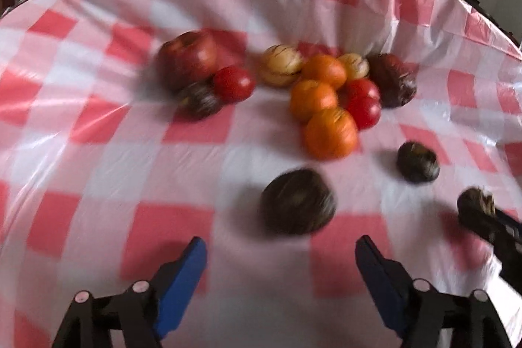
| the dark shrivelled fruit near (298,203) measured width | 4 centimeters |
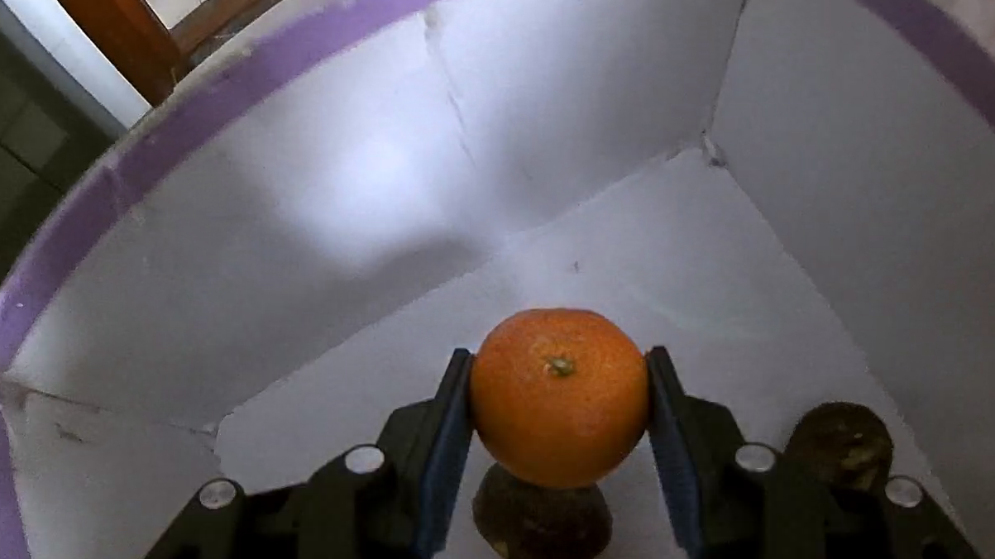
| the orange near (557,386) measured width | 4 centimeters |
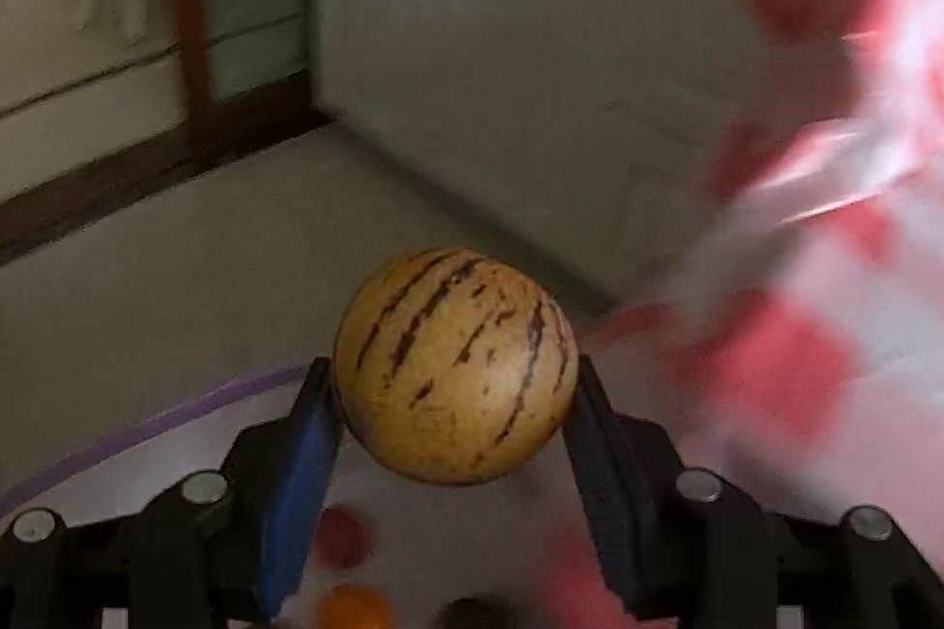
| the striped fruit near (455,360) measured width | 4 centimeters |
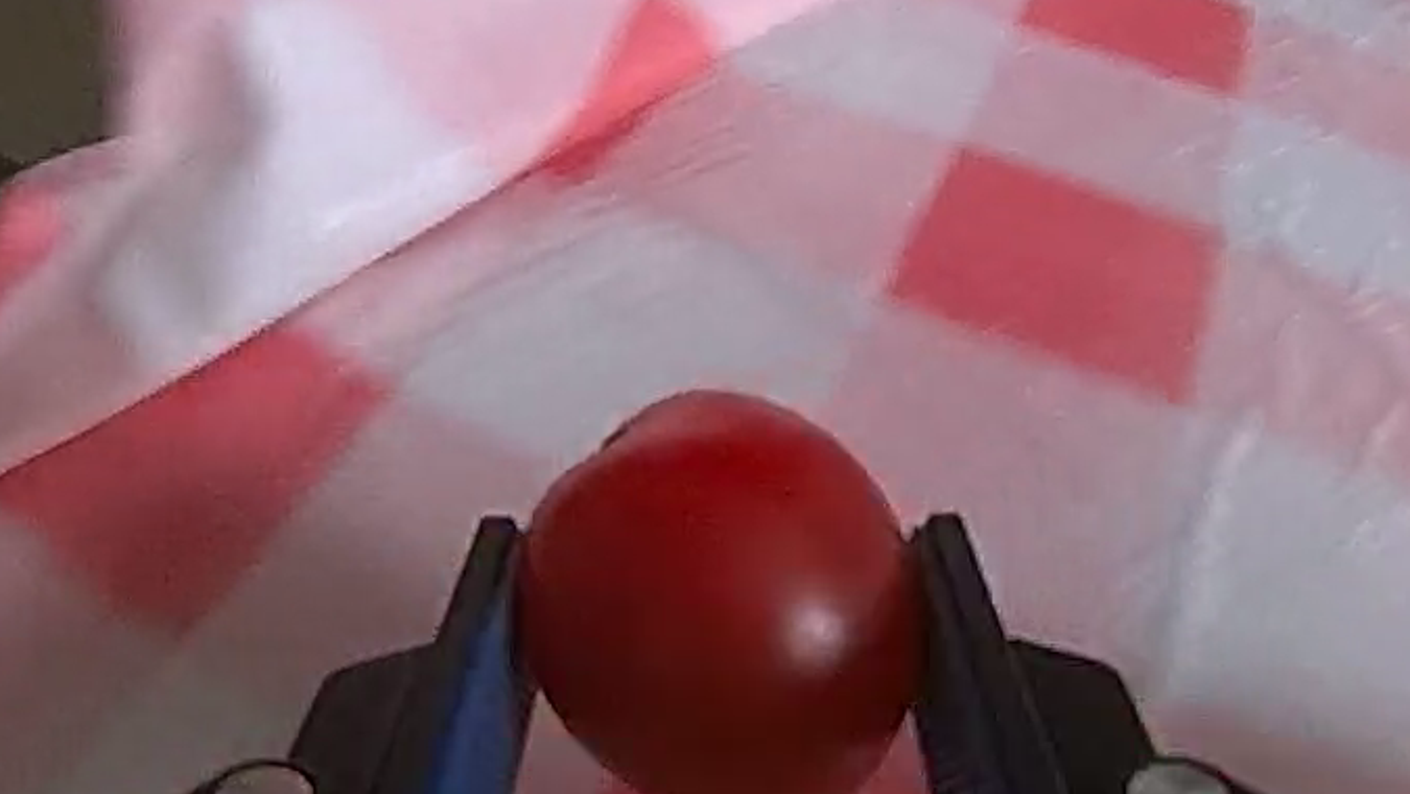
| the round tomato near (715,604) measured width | 3 centimeters |
